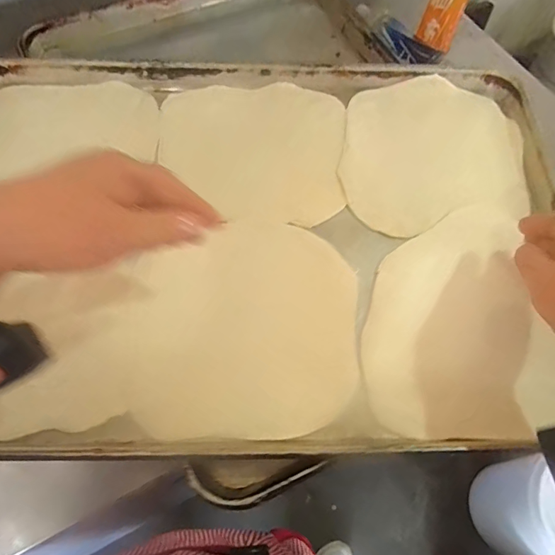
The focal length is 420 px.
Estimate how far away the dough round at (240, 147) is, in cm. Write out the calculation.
Endpoints: (157, 152), (342, 152)
Actual span ≈ 18.8 cm
Span in the image = 342 − 157 = 185 px
Depth = focal length × actual span / span in the image = 420 × 18.8 / 185 = 42.7 cm
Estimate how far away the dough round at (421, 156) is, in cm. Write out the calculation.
Endpoints: (339, 164), (523, 165)
Actual span ≈ 19.0 cm
Span in the image = √((523 − 339)² + (165 − 164)²) = 184 px
Depth = focal length × actual span / span in the image = 420 × 19.0 / 184 = 43.4 cm
